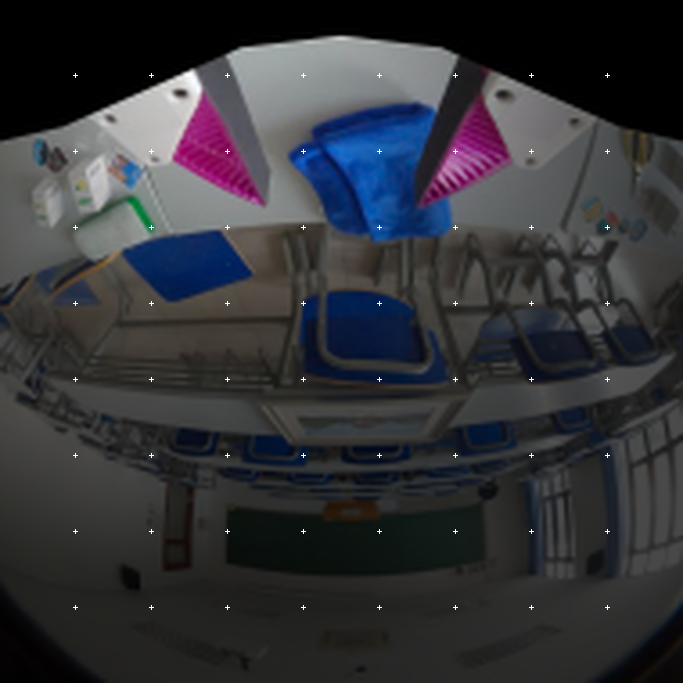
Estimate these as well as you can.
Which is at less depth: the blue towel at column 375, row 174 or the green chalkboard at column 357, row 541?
The blue towel.

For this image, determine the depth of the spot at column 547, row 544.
442 cm.

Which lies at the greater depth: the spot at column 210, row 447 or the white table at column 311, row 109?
The spot at column 210, row 447.

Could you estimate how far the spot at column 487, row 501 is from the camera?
575 cm.

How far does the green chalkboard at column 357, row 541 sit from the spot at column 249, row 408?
607 cm.

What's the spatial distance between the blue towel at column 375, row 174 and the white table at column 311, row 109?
11 cm.

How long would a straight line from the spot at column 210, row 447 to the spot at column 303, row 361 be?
135 cm.

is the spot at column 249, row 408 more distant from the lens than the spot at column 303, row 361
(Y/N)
Y.

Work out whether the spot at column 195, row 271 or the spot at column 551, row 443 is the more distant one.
The spot at column 551, row 443.

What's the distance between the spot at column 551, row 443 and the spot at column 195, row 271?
248 cm.

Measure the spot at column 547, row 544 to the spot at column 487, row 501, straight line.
199 cm.

